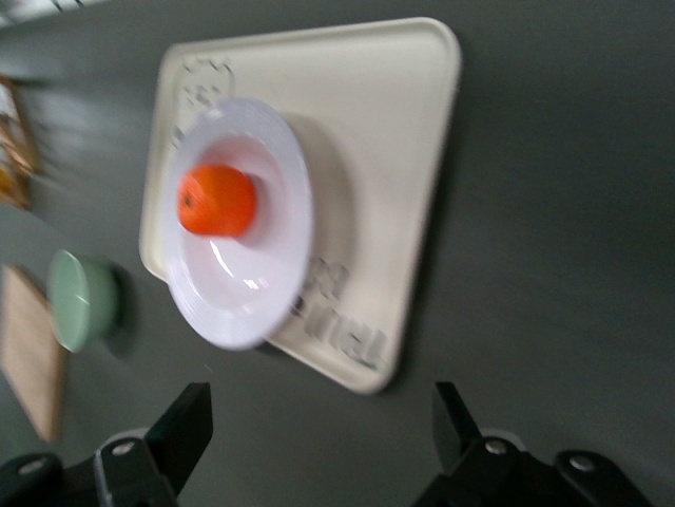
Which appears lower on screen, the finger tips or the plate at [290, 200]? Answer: The finger tips
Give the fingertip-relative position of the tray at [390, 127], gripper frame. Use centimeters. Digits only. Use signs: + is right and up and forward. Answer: (4.8, 13.6, 14.8)
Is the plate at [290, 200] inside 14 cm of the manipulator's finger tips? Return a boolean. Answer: False
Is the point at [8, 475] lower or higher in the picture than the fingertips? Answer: Lower
